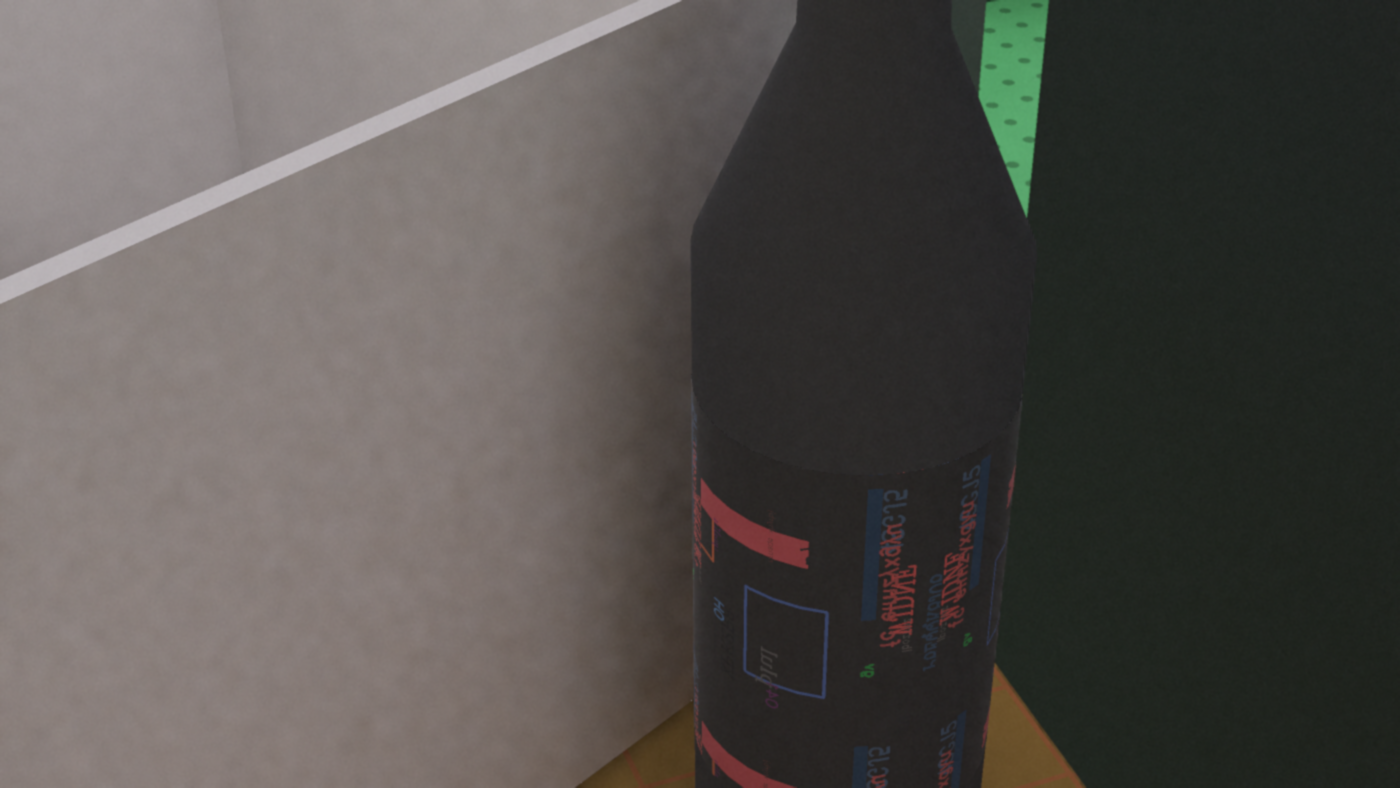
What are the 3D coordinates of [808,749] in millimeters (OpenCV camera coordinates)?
(26, 85, 490)

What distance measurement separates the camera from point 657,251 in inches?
19.71

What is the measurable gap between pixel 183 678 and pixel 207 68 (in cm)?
31.4

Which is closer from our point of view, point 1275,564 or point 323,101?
point 323,101

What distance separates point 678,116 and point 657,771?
0.638 ft

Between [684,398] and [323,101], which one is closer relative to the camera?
[684,398]

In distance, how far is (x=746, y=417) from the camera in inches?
17.52

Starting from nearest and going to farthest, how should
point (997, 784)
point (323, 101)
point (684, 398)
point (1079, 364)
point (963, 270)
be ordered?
1. point (963, 270)
2. point (684, 398)
3. point (997, 784)
4. point (323, 101)
5. point (1079, 364)

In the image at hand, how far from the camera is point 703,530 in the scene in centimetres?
48.1

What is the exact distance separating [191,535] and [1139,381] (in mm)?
714

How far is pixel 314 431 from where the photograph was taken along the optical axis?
437 millimetres

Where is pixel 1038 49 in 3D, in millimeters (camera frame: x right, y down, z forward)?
(398, -405, 2410)

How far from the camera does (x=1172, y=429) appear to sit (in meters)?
1.03

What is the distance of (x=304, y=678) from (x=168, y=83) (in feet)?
0.95

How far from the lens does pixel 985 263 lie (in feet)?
1.40

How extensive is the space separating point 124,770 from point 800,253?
18.0cm

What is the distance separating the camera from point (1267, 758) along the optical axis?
1.01m

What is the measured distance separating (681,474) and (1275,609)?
519 mm

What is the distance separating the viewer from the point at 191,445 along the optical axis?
413 millimetres

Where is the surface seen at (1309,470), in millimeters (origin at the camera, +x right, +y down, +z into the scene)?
(275, 34, 925)

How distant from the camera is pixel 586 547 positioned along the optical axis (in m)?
0.53

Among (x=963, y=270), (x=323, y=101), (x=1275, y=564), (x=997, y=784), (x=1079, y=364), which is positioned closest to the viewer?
(x=963, y=270)

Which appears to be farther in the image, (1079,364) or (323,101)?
(1079,364)
